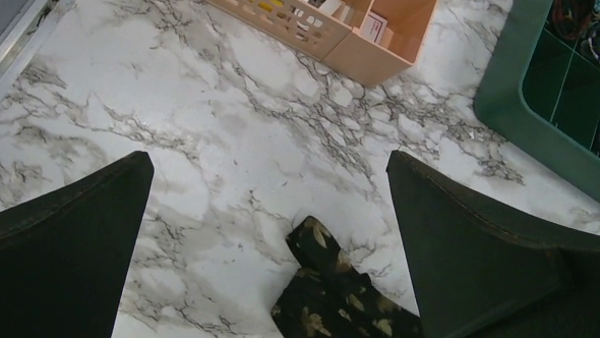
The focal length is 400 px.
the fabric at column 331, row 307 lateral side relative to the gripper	Right
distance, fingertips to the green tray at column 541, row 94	0.447 m
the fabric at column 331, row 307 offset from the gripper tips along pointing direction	0.018 m
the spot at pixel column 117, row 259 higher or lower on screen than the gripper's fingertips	Lower
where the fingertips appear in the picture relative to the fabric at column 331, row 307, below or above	Above
